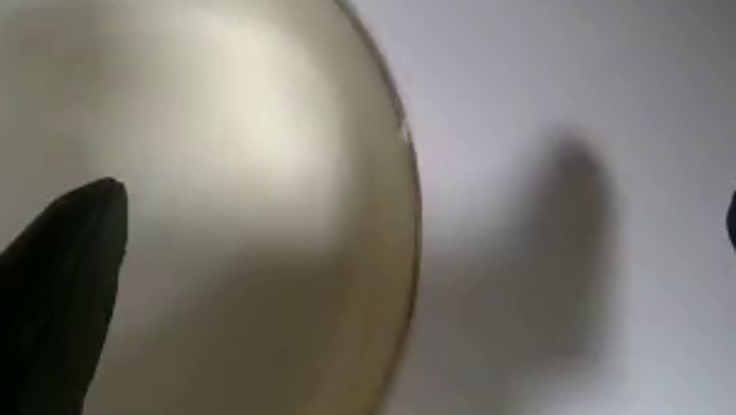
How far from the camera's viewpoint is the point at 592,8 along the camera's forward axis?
185mm

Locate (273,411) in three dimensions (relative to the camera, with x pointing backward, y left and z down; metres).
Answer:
(-0.166, 0.020, 0.042)

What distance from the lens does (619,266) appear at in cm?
17.0

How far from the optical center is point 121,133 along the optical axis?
17.9 cm

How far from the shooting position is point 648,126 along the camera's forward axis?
0.581 ft

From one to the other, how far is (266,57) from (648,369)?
10.6 centimetres

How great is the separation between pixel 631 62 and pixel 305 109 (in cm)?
7.4

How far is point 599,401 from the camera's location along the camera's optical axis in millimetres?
163

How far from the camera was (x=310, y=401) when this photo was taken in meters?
0.166

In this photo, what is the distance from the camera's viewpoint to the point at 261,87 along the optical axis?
0.180 metres

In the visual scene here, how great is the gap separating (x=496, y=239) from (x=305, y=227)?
4.1 centimetres

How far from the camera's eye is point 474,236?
17.3 cm

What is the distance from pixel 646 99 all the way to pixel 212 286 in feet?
0.342

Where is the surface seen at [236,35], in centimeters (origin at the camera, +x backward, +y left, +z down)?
(-18.0, 2.9, -3.8)

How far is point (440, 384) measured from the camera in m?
0.165

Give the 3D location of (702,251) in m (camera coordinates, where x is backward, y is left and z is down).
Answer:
(-0.170, -0.071, 0.009)

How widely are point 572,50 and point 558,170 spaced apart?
0.029 metres
